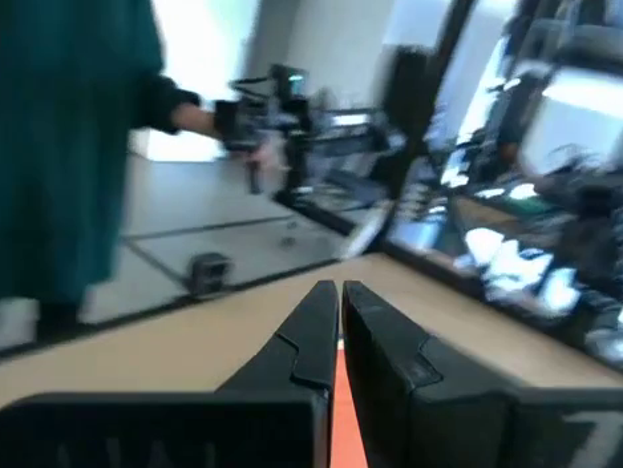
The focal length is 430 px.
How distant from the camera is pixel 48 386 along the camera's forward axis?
0.323 metres

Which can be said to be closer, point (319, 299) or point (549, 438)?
point (549, 438)

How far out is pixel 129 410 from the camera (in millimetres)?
34

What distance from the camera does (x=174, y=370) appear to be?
384 mm

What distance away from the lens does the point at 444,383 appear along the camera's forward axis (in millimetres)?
61

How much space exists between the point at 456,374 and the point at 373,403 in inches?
0.84

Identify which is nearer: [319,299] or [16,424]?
[16,424]

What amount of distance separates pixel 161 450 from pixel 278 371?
0.029m

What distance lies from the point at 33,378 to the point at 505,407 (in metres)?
0.379

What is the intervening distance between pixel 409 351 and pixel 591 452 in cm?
3.4

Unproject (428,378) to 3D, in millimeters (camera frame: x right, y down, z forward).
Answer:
(17, 21, 62)

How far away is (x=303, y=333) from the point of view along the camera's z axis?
0.249ft

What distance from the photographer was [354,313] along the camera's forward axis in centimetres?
9.0

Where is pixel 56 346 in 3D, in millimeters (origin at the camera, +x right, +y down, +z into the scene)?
(-220, 97, 369)

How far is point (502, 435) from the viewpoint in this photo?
0.041 metres

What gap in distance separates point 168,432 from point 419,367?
0.042 m

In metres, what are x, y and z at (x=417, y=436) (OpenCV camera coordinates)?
(0.015, 0.028, 0.060)

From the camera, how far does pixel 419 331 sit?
0.255ft

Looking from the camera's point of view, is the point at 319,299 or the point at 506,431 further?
the point at 319,299

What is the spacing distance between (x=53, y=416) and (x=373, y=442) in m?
0.061

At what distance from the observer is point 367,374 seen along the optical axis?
8.3 cm
